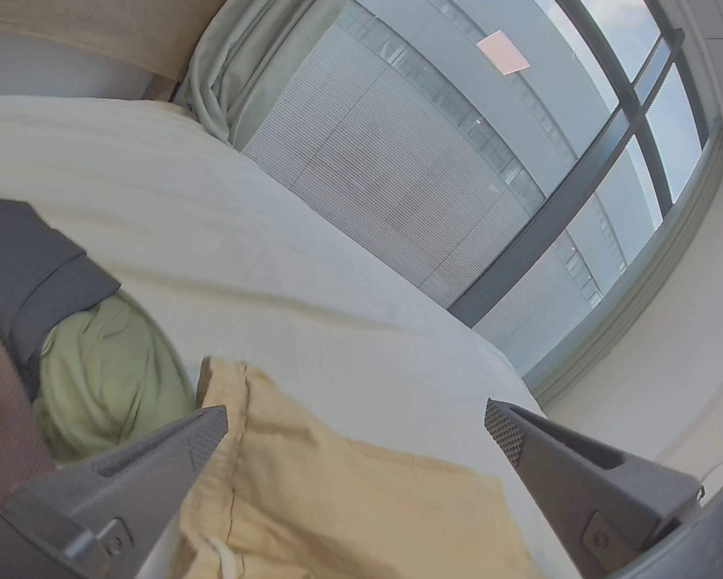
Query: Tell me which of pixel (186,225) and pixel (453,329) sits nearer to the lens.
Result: Pixel (186,225)
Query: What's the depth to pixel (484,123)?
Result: 1.005m
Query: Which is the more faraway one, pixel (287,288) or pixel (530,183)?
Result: Pixel (530,183)
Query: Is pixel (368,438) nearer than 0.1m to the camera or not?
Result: No
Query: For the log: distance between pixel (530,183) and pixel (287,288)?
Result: 1.317m
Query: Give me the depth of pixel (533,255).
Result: 1.209m
